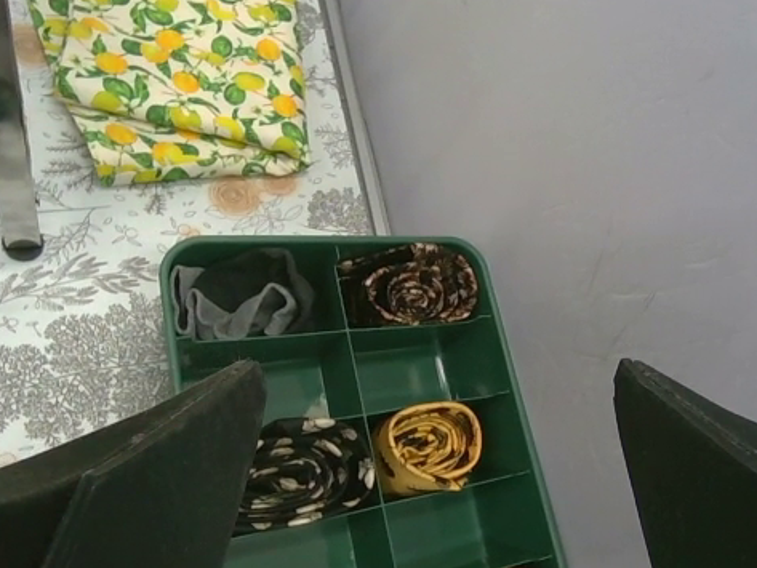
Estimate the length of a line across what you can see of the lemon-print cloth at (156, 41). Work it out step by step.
True span ≈ 19.3 cm
Edge pixels: (45, 48), (294, 33)
Span in pixels = √((294 - 45)² + (48 - 33)²) = 249 px
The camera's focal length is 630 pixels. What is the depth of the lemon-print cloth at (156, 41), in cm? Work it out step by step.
Depth = focal length · true span / span in pixels = 630 · 19.3 / 249 = 48.8 cm
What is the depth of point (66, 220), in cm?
43.9
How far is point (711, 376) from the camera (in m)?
0.33
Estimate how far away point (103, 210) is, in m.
0.45
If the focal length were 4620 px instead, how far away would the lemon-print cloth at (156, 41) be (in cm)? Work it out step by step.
Depth = focal length · true span / span in pixels = 4620 · 19.3 / 249 = 358.1 cm
